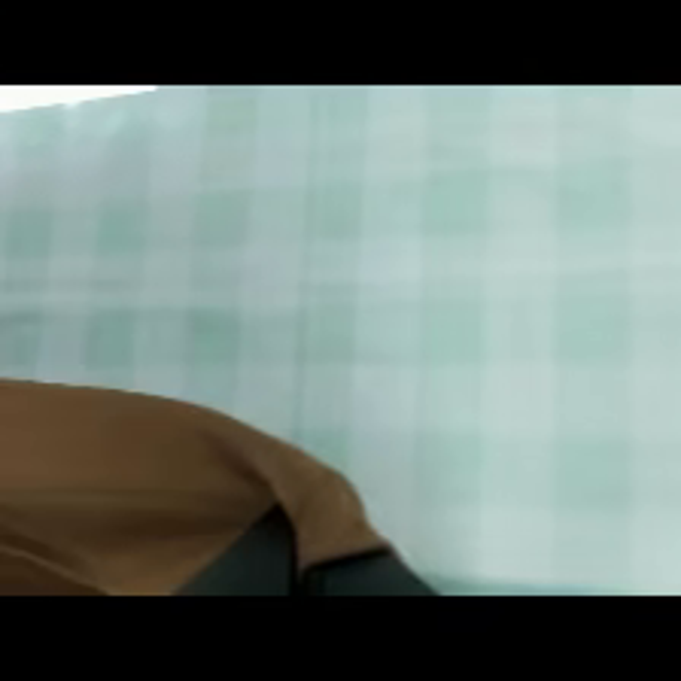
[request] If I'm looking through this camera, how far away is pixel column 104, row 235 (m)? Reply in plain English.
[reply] The distance between the lens and pixel column 104, row 235 is 0.512 metres.
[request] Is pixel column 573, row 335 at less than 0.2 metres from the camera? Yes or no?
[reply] no
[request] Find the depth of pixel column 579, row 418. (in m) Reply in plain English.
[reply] The z-distance from the camera to pixel column 579, row 418 is 0.403 metres.
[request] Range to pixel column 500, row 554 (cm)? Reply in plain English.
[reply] The depth of pixel column 500, row 554 is 40.5 centimetres.
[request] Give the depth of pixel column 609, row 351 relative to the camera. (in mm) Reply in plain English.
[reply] Pixel column 609, row 351 has a depth from the camera of 403 millimetres.
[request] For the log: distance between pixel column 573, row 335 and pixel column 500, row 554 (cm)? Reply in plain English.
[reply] The straight-line distance between pixel column 573, row 335 and pixel column 500, row 554 is 13.5 centimetres.
